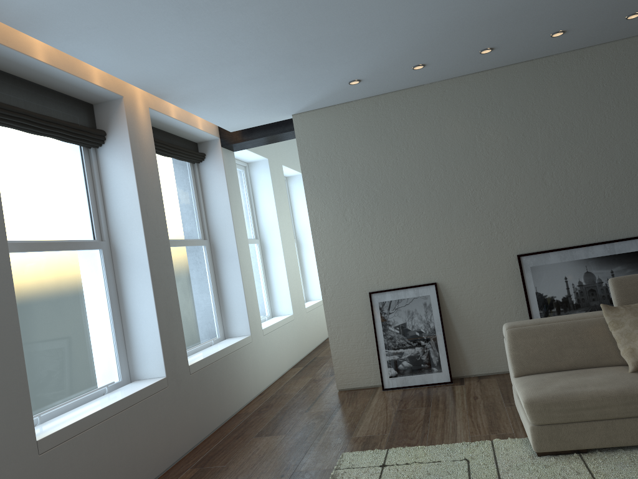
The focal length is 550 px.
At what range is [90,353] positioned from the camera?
4133 mm

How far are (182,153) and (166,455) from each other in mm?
3124

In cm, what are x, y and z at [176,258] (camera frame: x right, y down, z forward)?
(-146, 19, 566)

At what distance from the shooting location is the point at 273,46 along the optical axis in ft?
13.2

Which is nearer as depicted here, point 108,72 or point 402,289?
point 108,72

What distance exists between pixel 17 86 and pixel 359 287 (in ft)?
11.7

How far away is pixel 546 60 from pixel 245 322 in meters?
4.20

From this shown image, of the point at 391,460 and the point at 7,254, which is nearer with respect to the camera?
the point at 7,254

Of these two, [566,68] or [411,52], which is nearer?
[411,52]

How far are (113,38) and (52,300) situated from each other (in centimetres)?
182

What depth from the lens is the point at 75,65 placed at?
4.00m

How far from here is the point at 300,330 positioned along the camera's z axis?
8329mm

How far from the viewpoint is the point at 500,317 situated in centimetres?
548

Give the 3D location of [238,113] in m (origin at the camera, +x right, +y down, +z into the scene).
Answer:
(-0.82, -1.27, 5.59)

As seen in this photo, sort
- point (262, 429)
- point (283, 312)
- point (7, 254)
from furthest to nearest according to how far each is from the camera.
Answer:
point (283, 312) > point (262, 429) > point (7, 254)

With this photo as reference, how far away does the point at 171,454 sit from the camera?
435 cm

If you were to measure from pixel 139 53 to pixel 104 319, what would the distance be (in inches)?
80.5

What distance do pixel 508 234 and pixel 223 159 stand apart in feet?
10.8

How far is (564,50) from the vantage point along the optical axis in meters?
5.29

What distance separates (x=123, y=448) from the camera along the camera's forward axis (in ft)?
12.5

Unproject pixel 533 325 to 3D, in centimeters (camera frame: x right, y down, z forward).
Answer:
(155, 62, 399)

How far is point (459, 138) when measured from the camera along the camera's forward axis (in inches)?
219

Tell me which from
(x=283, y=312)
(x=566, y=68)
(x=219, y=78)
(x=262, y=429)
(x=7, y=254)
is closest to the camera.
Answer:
(x=7, y=254)
